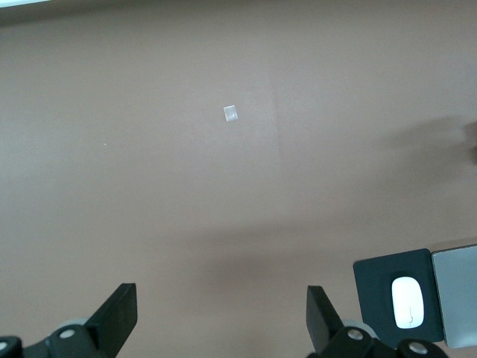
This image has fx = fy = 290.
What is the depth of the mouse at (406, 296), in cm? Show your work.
Physical size ≈ 11.2 cm
Opposite edges: (404, 277), (411, 328)
Size in the image = sqrt((411 - 404)^2 + (328 - 277)^2) = 51 px
Depth = focal length * physical size / size in the image = 290 * 11.2 / 51 = 63.7 cm
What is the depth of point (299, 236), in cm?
61.3
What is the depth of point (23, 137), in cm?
63.0
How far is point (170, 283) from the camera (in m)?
0.637
